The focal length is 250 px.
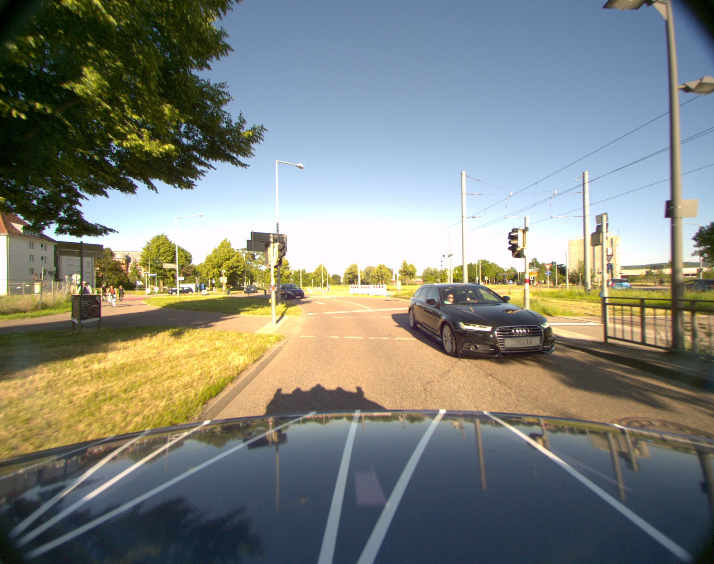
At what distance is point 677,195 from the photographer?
4066 mm

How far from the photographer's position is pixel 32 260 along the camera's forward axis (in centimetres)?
5117

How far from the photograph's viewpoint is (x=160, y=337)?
783 cm

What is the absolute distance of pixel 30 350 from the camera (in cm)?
648

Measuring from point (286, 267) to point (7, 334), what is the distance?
68231 mm

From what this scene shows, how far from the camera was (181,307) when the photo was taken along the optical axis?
1718 centimetres

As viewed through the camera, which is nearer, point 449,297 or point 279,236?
point 449,297

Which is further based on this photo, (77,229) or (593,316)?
(593,316)

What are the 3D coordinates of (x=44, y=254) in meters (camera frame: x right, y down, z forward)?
(-67.39, -6.52, 53.84)

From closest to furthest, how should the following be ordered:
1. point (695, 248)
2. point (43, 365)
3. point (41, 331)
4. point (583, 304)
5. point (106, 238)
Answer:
point (43, 365)
point (106, 238)
point (41, 331)
point (583, 304)
point (695, 248)

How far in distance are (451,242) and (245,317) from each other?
32380 millimetres

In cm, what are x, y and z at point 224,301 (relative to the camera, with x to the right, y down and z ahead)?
(-1172, 146, 2195)

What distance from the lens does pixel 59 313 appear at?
45.8 feet

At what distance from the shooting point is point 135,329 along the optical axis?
9.35m

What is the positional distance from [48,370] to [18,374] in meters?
0.35

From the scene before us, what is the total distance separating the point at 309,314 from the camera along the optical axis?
13738 mm

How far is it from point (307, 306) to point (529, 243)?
44.7 feet

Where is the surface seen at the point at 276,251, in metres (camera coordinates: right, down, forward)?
(-3.04, -1.23, 9.30)

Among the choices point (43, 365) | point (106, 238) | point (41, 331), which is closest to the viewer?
point (43, 365)

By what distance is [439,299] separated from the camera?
24.2 feet

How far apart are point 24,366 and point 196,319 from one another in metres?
7.56

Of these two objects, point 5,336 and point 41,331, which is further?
point 41,331

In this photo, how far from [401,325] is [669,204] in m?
6.89
